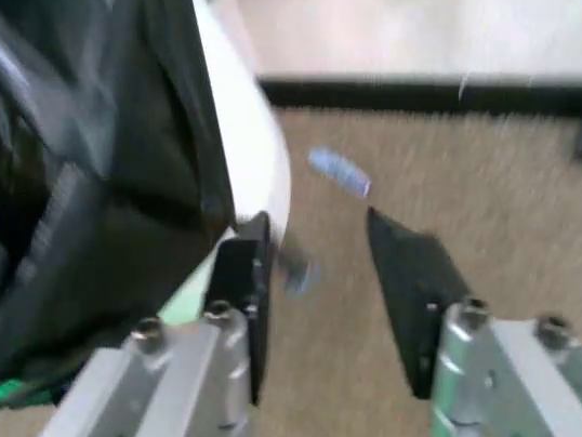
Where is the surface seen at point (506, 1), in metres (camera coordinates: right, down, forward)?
(0.247, -0.186, 0.409)

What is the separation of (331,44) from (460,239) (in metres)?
0.272

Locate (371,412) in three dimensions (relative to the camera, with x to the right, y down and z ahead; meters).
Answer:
(0.088, 0.159, 0.378)

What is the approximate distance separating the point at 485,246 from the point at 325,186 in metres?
0.216

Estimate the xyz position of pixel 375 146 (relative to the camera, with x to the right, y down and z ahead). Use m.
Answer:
(0.125, -0.080, 0.525)

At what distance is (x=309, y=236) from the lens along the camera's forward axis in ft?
1.620

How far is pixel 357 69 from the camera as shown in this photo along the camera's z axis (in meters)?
0.539

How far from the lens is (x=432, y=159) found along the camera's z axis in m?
0.490

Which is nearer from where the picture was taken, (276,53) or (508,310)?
(508,310)

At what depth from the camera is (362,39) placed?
500 millimetres

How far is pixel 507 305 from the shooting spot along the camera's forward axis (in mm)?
387

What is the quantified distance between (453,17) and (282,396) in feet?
1.326

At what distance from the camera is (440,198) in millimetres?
463

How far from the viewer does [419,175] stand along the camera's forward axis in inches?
19.12

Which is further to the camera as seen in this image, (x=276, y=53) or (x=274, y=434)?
(x=276, y=53)

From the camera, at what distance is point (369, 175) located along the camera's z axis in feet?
1.667

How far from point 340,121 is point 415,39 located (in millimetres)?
140

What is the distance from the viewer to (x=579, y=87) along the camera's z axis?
453 mm

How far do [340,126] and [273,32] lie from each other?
0.483ft

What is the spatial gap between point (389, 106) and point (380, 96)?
0.019m

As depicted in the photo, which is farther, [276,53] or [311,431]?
[276,53]
